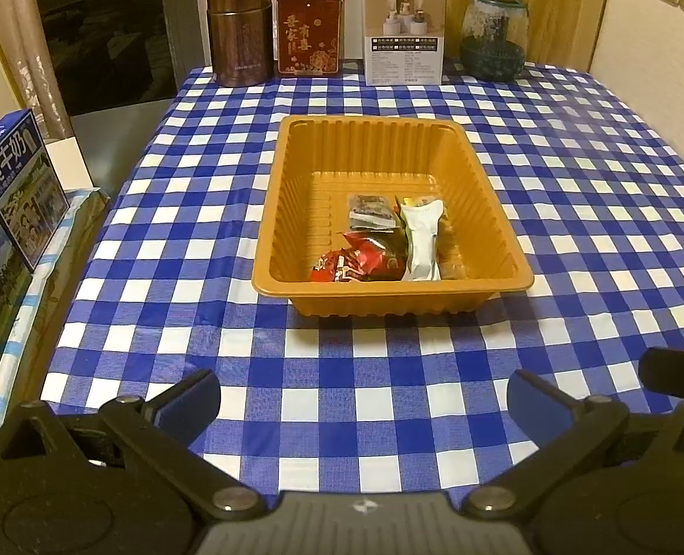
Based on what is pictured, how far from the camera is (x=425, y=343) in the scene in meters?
0.355

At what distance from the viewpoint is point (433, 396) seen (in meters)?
0.322

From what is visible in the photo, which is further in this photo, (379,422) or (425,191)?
(425,191)

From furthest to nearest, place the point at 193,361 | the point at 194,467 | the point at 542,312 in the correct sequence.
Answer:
1. the point at 542,312
2. the point at 193,361
3. the point at 194,467

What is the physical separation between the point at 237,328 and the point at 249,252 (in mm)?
92

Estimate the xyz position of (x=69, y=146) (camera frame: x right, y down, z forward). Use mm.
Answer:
(-842, -394, 1118)

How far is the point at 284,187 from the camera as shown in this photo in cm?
40.8

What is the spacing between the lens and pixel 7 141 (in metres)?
0.664

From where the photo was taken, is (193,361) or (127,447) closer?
(127,447)

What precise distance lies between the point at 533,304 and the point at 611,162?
34.8 cm

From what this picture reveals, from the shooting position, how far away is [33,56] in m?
1.371

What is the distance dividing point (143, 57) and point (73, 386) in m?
0.783

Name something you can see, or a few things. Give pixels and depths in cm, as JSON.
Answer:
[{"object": "red wrappers", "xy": [352, 266], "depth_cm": 39.0}, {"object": "orange tray", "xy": [282, 224], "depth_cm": 38.3}, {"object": "snacks", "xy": [391, 242], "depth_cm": 39.5}, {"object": "dark packet", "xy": [370, 209], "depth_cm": 40.4}]

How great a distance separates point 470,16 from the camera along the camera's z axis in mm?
665

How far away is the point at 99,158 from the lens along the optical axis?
3.221 feet

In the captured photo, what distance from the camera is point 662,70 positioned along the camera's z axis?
57.6cm

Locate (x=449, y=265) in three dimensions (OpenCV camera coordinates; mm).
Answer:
(104, -11, 419)

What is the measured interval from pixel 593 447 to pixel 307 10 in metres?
0.741
